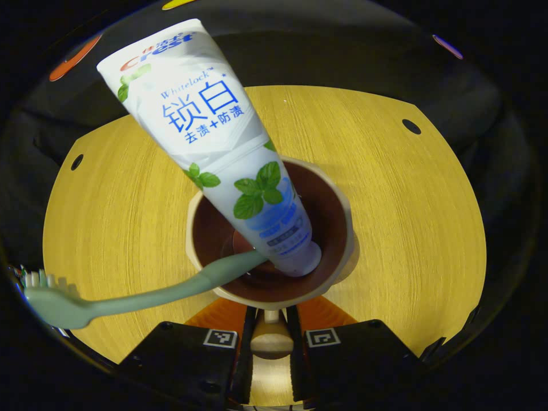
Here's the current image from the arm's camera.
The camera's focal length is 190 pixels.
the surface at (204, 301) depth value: 5.8in.
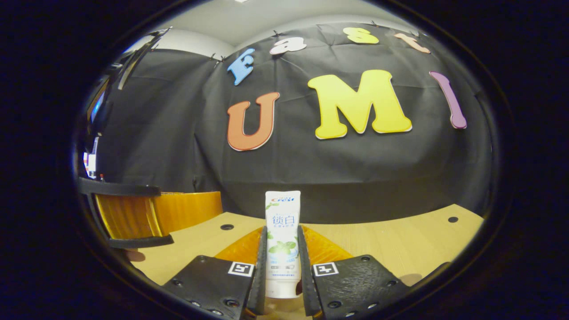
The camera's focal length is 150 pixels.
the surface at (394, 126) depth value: 14.1in.
